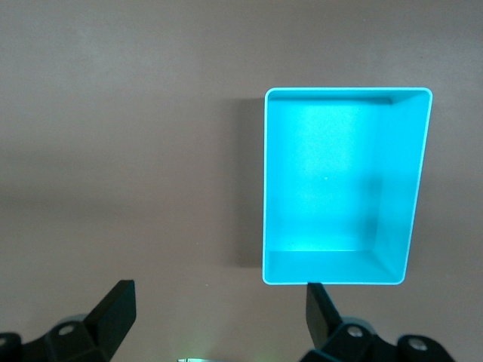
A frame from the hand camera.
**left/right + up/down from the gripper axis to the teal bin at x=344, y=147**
right by 20.0 cm, up by 8.0 cm

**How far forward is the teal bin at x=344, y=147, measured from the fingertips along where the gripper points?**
38.1 cm

